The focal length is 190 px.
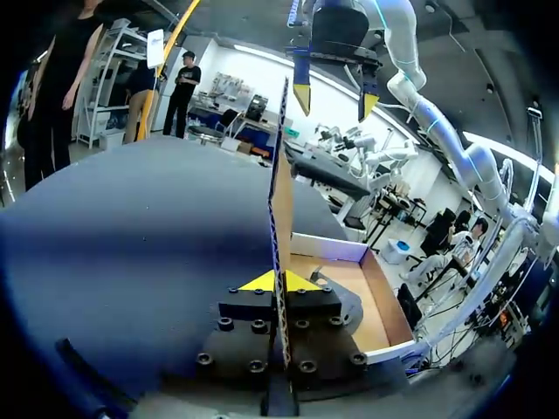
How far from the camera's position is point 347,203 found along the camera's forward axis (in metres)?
1.529

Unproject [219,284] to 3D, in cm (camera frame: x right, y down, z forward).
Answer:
(-7.0, 9.1, 19.0)

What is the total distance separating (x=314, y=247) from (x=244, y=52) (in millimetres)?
5319

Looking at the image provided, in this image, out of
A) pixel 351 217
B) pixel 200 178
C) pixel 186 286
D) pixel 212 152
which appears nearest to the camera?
pixel 186 286

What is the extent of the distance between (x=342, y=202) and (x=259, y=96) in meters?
3.335

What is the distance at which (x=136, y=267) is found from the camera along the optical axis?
0.149 m

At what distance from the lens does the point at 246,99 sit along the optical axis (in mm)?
4152

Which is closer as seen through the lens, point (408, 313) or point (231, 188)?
point (231, 188)

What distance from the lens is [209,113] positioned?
12.528 feet

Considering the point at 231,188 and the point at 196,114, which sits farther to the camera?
the point at 196,114

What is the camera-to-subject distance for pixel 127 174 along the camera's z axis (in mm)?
281

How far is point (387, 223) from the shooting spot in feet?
6.653

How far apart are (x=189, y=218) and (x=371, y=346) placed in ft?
1.028

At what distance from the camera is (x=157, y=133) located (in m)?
3.051

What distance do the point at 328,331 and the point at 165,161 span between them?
49.8 cm

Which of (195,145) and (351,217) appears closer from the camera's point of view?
(195,145)

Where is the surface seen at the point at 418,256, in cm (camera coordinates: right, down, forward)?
(259.0, 96.5, 266.8)

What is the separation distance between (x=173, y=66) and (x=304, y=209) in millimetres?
4005

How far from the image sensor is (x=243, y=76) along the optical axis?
3874mm

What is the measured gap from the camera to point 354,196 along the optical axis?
144.0cm

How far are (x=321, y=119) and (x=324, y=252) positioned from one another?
4.837m

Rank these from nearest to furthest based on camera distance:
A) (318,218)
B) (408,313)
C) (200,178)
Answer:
(200,178)
(318,218)
(408,313)

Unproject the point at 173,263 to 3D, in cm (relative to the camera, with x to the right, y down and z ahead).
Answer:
(-12.7, 6.9, 18.3)
